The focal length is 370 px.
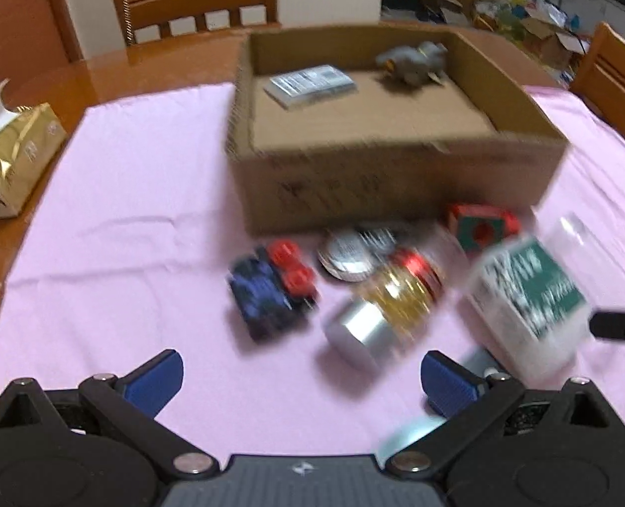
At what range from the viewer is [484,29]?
2678 mm

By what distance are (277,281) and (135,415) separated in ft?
0.478

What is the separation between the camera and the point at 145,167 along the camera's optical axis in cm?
31.8

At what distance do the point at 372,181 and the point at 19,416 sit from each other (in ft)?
0.725

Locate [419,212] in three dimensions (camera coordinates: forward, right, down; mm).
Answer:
(263, 78, -30)

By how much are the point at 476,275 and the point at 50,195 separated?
0.383 metres

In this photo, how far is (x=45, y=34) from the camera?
1304mm

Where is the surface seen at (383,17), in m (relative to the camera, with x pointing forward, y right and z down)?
(2.752, 0.636, -2.086)

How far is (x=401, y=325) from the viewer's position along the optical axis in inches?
7.38

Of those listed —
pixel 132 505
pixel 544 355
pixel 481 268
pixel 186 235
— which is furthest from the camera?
pixel 186 235

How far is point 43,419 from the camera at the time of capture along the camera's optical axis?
0.061 m

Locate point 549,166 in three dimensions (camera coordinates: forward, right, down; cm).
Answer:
(23.6, 18.1, -6.8)

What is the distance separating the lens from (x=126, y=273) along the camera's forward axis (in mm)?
248

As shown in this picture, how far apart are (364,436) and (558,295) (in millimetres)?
143

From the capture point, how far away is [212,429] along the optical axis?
0.185 m

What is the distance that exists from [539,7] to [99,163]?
3.907 meters

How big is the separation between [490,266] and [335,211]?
10.9cm

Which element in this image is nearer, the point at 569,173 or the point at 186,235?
the point at 186,235

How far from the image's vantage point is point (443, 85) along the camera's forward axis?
1.271 ft

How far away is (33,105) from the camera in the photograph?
0.445 m

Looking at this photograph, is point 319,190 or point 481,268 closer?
point 481,268

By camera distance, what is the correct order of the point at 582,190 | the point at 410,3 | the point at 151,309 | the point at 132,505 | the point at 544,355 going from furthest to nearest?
the point at 410,3 → the point at 582,190 → the point at 151,309 → the point at 544,355 → the point at 132,505
